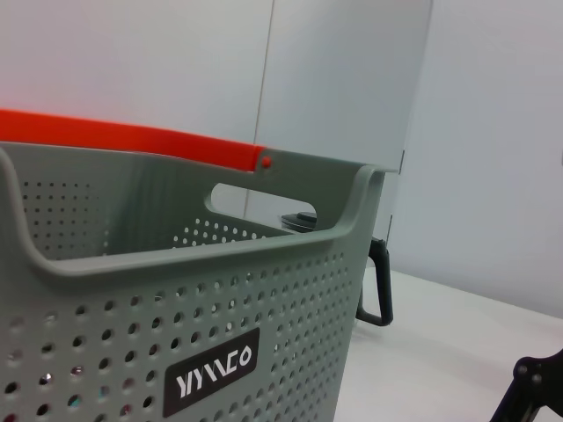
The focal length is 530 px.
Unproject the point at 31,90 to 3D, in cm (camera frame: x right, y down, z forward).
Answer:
(-18.7, -9.6, 41.5)

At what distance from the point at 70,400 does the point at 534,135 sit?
0.848 m

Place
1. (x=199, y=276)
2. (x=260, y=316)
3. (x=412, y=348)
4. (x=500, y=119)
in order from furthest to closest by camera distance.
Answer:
(x=500, y=119) → (x=412, y=348) → (x=260, y=316) → (x=199, y=276)

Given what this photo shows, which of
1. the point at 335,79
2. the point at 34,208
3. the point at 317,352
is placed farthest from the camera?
the point at 335,79

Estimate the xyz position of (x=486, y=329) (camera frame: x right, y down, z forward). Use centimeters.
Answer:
(26.5, 14.5, 68.2)

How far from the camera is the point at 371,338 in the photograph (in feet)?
1.937

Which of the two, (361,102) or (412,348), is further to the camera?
(361,102)

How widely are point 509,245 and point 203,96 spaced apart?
582 millimetres

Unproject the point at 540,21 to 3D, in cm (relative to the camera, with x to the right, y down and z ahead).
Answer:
(41.4, -30.3, 84.5)

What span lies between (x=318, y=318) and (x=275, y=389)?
47mm

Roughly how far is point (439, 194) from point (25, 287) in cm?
86.0

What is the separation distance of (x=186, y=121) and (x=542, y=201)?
0.598m

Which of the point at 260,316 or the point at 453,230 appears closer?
the point at 260,316

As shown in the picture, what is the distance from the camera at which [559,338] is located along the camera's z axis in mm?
688

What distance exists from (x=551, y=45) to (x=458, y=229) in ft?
1.050

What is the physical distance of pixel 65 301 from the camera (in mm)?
164

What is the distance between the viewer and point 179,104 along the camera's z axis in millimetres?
533

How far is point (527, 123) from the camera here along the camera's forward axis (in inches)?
33.78

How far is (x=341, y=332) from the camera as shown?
0.340 meters

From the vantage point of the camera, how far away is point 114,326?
18.1cm

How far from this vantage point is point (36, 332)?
0.523 ft

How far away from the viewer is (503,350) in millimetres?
612

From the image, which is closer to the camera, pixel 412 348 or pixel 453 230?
pixel 412 348
